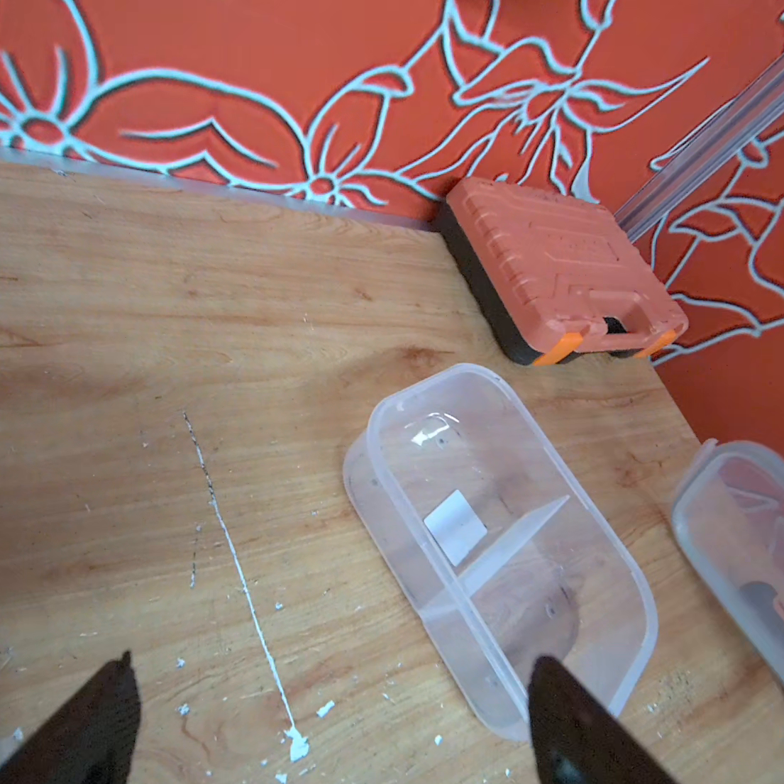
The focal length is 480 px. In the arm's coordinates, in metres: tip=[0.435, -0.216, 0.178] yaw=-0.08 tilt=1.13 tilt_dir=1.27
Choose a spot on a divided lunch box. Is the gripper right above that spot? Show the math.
Divided lunch box: at (449, 457)
Where the gripper would land: (178, 730)
Error right in the picture ~ 0.173 m
Error up in the picture ~ 0.168 m
Picture right, in the arm's axes = (cos(yaw), sin(yaw)) = (cos(-0.08), sin(-0.08)) = (0.997, -0.080)
Picture up, in the arm's axes = (-sin(yaw), cos(yaw)) = (0.080, 0.997)
Move = error right * picture right + error up * picture up = 0.173 * (0.997, -0.080) + 0.168 * (0.080, 0.997) = (0.186, 0.154) m
Target = tip + move = (0.435, -0.216) + (0.186, 0.154) = (0.621, -0.062) m
Distance to move = sqrt(0.186**2 + 0.154**2) = 0.241 m
Lined up (within 0.02 m)? 0.241 >= 0.02, so no
